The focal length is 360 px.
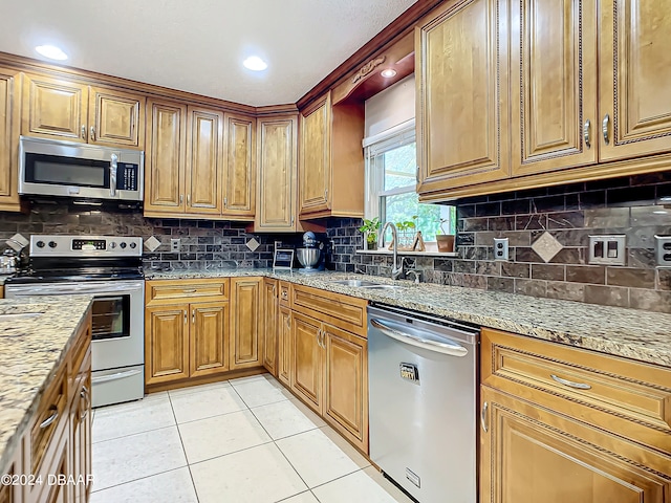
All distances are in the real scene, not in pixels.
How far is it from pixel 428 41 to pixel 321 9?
1.96 feet

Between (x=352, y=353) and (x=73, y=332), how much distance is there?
124cm

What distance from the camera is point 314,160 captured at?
296 centimetres

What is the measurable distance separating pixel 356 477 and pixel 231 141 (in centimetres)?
274

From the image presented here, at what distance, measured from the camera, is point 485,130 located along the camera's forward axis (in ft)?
5.08

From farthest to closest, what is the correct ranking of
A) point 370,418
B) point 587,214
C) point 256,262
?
point 256,262 > point 370,418 > point 587,214

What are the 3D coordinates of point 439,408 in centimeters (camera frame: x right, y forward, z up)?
(39, 134, -59)

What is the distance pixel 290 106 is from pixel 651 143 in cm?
270

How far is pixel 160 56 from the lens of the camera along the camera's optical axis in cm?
237

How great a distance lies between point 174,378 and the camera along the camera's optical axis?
8.83 ft

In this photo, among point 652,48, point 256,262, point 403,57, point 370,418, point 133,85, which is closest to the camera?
point 652,48

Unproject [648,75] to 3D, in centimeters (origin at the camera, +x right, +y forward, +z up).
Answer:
(95, 108, 53)

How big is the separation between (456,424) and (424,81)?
1.62 m

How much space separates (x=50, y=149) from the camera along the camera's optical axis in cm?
250

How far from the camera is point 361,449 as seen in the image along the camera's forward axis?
1818 mm

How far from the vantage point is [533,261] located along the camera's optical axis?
1.66 metres

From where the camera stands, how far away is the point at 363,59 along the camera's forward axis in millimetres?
2338

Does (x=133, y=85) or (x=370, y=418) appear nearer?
(x=370, y=418)

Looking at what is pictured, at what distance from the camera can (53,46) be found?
90.1 inches

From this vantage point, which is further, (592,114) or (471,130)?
(471,130)

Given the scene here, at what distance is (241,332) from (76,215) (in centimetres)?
163

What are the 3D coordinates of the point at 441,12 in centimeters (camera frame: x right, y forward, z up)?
(53, 176, 118)

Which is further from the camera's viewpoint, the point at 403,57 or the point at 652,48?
the point at 403,57
